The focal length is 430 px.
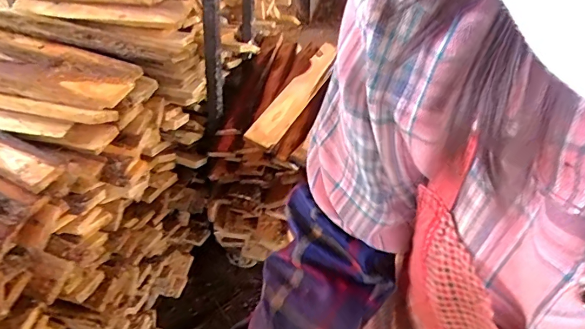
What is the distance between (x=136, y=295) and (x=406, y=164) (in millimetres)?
1021

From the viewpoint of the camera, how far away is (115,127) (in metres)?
0.875

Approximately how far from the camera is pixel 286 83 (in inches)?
48.00

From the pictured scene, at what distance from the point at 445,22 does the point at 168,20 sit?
2.997 feet

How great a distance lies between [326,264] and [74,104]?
712 millimetres

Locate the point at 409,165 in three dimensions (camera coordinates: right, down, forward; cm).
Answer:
(8.0, 0.1, 29.2)

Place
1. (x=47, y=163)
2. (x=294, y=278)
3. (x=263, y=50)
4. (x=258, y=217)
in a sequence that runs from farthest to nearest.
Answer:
(x=263, y=50) → (x=258, y=217) → (x=47, y=163) → (x=294, y=278)

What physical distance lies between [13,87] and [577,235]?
3.503 ft

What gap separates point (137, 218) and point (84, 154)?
31.4cm

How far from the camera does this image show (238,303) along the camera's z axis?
4.961 ft

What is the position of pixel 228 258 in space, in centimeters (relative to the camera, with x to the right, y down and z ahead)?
(-23.8, 35.1, 158.6)

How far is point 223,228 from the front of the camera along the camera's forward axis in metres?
1.228

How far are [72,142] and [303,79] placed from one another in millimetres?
633

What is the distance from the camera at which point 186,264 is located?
134.5 centimetres

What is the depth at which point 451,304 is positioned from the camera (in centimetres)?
27.3

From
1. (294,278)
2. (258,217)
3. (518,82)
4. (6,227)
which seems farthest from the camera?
(258,217)

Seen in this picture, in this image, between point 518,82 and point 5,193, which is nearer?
point 518,82

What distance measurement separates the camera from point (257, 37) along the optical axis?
143.5cm

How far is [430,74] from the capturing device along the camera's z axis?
0.758 feet

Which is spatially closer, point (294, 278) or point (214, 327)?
point (294, 278)

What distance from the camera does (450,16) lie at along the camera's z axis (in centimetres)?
21.2

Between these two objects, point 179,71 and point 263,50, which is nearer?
point 179,71

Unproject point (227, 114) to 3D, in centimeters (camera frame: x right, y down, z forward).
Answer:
(-17.7, -13.7, 117.1)
